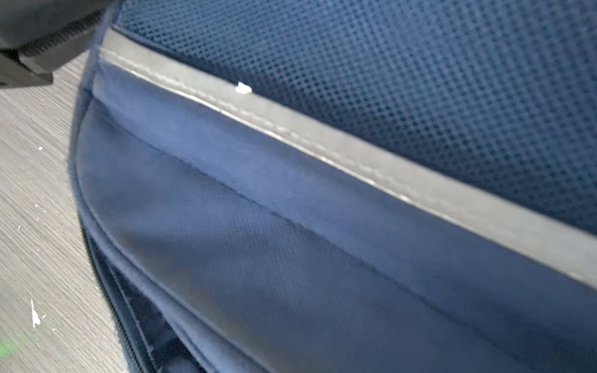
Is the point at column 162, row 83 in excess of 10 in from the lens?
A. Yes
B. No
B
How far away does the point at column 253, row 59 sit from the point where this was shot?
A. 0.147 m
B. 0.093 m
B
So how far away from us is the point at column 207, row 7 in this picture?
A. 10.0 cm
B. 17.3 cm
A
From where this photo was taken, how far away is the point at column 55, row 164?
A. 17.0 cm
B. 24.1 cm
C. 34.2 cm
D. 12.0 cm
B
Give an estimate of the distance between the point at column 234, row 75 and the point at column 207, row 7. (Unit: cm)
2.3 cm.
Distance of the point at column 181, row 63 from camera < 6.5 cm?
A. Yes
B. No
B
